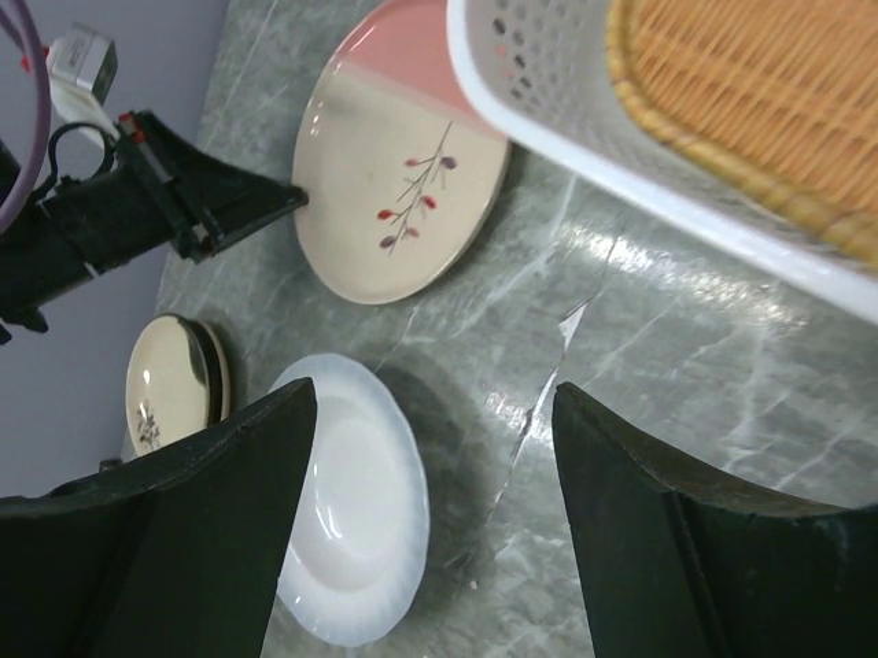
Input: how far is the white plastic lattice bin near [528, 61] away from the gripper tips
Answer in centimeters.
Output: I estimate 17.8cm.
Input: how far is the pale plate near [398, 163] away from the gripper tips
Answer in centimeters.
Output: I estimate 25.5cm.
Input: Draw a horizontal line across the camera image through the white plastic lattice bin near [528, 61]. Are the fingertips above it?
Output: No.
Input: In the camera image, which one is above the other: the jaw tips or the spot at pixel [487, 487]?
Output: In the camera image, the jaw tips are above the spot at pixel [487, 487].
